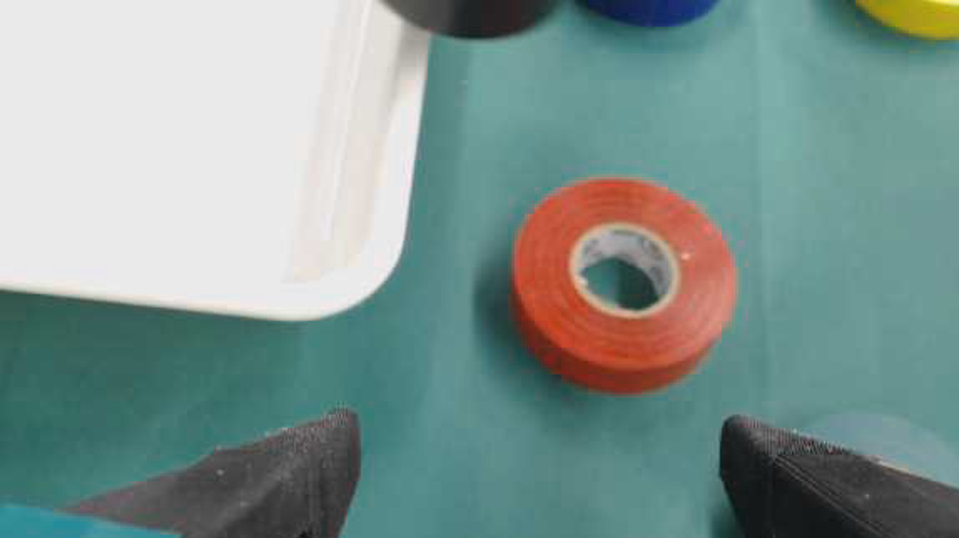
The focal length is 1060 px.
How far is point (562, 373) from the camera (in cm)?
33.8
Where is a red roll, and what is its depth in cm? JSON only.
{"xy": [610, 350], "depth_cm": 32.7}
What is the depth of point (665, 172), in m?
0.382
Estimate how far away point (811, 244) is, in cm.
37.6
